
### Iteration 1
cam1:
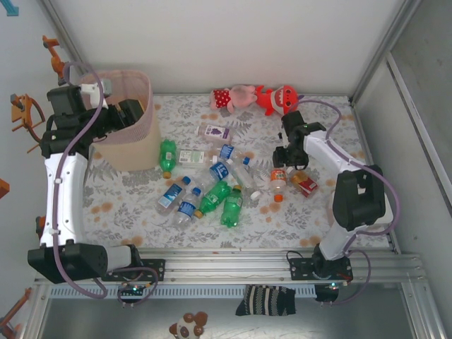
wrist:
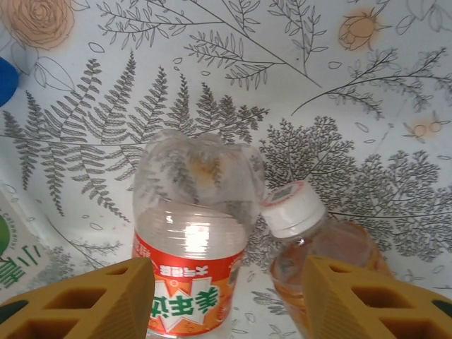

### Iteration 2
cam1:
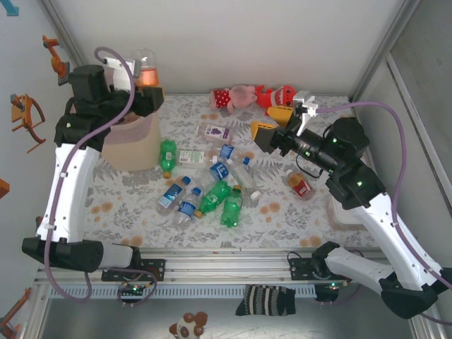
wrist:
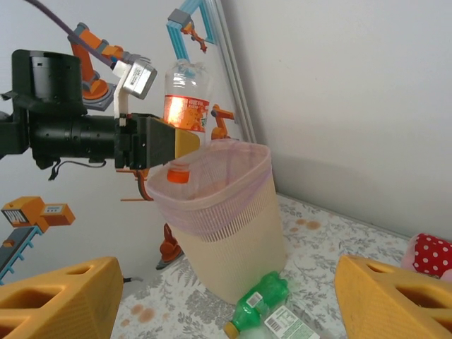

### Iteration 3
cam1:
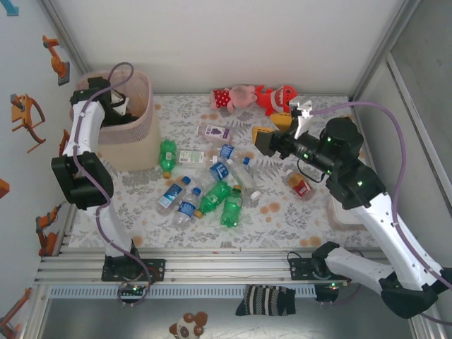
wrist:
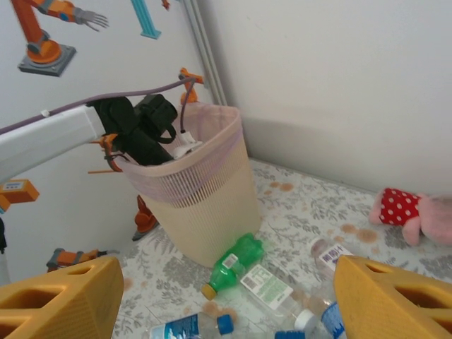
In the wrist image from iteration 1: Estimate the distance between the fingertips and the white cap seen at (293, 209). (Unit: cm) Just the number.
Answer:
5.2
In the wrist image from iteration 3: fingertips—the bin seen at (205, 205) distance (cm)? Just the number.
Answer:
44.6
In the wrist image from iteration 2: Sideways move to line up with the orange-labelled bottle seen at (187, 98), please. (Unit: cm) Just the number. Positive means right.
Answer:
-5.1
